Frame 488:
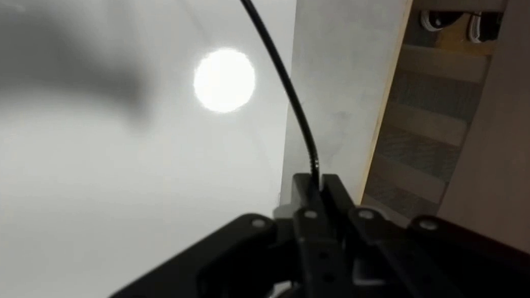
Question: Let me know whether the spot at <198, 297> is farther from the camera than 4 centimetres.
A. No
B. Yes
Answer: B

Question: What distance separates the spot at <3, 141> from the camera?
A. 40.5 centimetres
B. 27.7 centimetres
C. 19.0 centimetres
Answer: C

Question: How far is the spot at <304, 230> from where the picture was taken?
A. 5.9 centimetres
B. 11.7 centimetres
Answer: B

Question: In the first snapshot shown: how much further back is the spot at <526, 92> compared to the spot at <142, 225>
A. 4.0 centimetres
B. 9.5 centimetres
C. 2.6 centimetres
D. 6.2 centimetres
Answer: A

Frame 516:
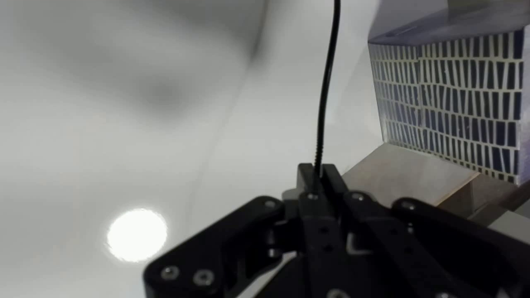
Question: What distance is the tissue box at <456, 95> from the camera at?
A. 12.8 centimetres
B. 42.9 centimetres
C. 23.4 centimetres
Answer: C

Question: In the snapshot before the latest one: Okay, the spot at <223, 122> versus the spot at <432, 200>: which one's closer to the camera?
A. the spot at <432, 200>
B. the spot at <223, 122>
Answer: B

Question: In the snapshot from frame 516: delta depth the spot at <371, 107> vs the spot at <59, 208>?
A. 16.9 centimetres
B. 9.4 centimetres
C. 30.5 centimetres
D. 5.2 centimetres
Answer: B

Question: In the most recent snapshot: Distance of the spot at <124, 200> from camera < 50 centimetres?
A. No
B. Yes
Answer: B

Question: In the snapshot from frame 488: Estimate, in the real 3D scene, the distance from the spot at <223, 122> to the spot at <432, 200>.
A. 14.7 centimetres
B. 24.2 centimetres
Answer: B

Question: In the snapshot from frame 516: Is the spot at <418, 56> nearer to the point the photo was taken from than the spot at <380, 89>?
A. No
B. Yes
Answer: B

